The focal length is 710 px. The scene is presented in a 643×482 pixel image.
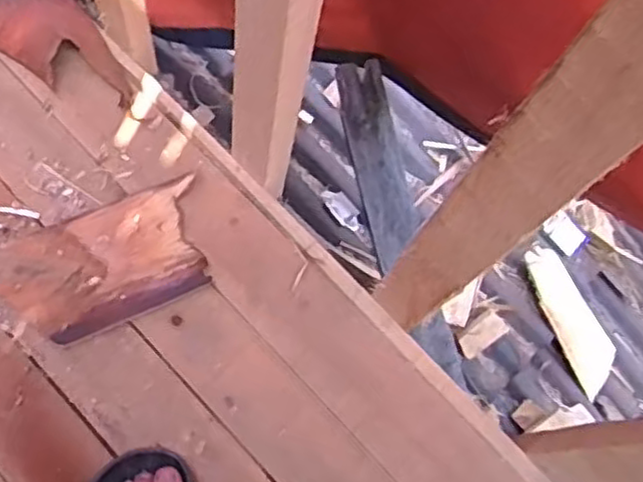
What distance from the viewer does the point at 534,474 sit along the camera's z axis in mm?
661

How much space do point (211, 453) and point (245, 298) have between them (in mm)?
150

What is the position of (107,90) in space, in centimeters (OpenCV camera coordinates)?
(-22.6, -15.8, 73.1)

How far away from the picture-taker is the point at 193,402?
66.1cm

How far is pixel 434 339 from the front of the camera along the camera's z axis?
3.953 feet

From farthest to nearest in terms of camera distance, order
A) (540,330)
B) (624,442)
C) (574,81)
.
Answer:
1. (540,330)
2. (624,442)
3. (574,81)

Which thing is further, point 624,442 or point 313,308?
point 313,308

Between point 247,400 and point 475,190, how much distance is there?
1.096 feet

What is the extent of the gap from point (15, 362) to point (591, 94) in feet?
1.809

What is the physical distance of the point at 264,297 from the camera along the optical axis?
69.0 centimetres

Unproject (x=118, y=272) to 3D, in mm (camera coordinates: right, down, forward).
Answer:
(-200, 31, 676)

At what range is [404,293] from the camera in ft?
2.056

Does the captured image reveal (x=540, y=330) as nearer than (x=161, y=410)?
No

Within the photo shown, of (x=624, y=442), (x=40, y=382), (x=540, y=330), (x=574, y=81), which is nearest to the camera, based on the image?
(x=574, y=81)

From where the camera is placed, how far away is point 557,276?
131.2cm

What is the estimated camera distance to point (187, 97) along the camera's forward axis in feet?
4.253

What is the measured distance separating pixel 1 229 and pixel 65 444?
221 millimetres

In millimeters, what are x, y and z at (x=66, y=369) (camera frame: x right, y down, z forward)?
(-245, 123, 652)

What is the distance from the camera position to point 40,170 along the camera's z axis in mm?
701

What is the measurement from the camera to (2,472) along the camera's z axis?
621 mm

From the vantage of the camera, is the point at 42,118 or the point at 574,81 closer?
the point at 574,81

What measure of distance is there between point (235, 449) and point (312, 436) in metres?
0.073

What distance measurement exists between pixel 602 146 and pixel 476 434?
1.319ft
